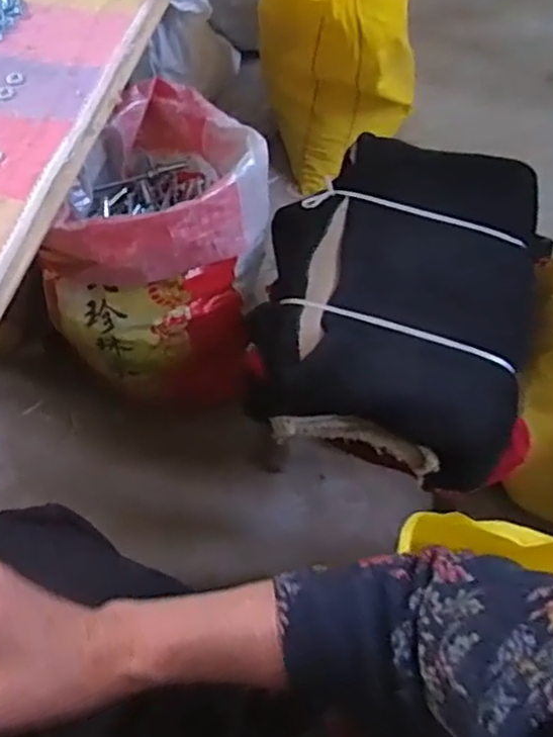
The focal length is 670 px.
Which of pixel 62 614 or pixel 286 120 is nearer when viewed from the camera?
pixel 62 614

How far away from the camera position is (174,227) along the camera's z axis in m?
0.69

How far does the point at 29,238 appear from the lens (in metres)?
0.56

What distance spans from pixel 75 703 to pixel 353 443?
398 mm

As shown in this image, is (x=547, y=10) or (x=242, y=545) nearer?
(x=242, y=545)

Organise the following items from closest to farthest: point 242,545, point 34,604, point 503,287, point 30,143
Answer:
point 34,604, point 30,143, point 503,287, point 242,545

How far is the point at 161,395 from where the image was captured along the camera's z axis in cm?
99.3

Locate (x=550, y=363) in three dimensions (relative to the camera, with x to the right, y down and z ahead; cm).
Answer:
(30.1, -1.7, 82.4)

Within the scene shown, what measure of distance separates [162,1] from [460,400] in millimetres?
551

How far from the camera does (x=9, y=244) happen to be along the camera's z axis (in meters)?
0.54

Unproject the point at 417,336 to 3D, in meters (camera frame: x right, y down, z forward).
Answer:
(0.142, -0.042, 0.736)

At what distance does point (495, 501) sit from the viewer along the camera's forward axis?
1.04 metres

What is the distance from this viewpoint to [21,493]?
0.97 meters

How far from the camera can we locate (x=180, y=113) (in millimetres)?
802

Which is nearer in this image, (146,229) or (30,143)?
(30,143)

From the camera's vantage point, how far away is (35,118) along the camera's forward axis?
0.61 m

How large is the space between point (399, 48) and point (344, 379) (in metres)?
0.63

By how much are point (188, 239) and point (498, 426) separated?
1.178 ft

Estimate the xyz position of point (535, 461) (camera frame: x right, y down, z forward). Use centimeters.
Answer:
(33.3, 10.9, 99.2)

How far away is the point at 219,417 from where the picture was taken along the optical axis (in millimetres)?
996

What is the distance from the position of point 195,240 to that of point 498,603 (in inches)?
18.66

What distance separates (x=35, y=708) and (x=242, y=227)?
1.717ft

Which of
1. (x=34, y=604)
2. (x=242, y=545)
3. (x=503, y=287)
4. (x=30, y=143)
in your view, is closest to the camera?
(x=34, y=604)
